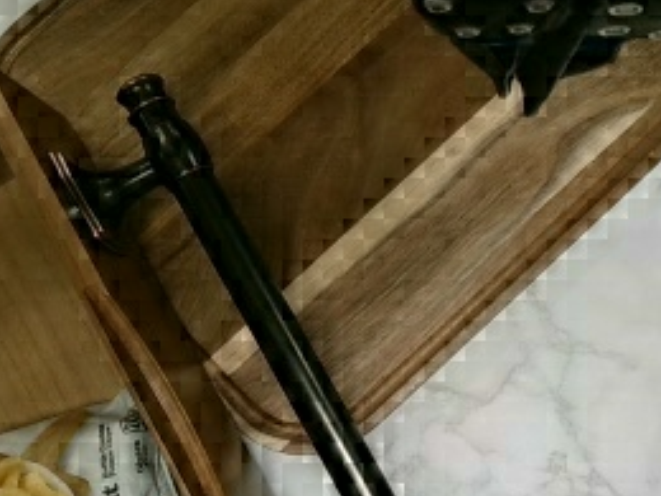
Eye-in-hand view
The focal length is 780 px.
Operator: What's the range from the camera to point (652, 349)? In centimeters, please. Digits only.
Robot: 43
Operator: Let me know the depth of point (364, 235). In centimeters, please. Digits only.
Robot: 44
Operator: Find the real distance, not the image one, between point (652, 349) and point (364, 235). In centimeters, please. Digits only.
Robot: 17
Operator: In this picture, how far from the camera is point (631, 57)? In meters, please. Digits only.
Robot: 0.44
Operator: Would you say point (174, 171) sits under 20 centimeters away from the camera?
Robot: No.
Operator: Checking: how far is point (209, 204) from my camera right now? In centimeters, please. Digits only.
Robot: 37
